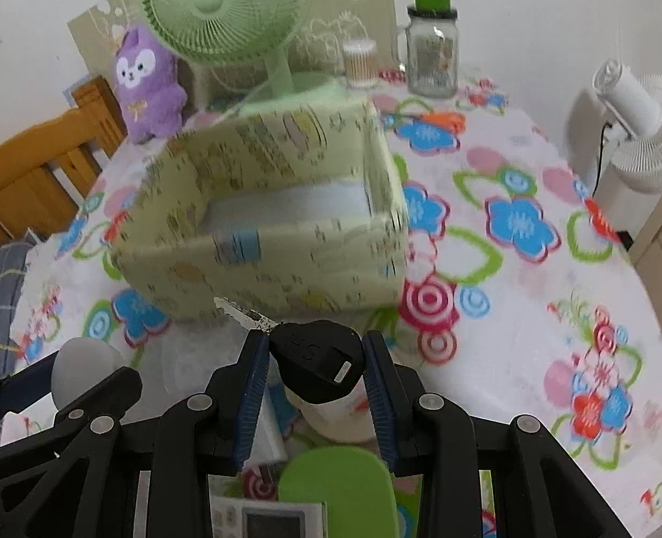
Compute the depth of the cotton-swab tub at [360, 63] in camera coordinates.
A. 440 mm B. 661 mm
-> A
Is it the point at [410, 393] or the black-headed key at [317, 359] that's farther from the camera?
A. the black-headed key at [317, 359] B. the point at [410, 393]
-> A
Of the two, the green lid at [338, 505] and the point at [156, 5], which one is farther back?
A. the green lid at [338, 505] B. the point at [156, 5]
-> B
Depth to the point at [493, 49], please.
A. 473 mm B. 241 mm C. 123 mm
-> A
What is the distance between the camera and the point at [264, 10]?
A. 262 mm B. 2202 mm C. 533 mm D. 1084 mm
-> A
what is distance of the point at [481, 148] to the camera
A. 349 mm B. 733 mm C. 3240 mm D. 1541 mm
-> A
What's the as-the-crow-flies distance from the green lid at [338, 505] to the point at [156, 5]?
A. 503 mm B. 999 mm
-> A
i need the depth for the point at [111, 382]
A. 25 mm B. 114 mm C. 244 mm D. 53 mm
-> B
